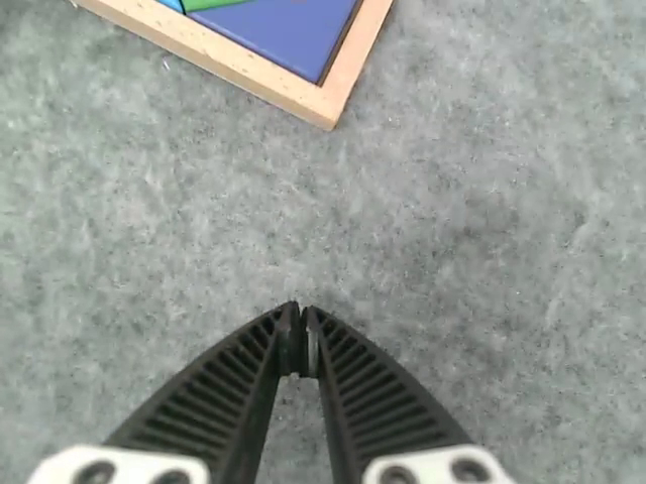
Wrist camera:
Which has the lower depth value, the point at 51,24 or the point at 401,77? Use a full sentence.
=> Of the point at 51,24 and the point at 401,77, nearest the camera position is the point at 51,24.
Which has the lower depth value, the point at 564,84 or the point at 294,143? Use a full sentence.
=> Of the point at 564,84 and the point at 294,143, nearest the camera position is the point at 294,143.
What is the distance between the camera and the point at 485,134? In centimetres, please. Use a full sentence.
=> In camera coordinates, the point at 485,134 has a depth of 18.4 centimeters.
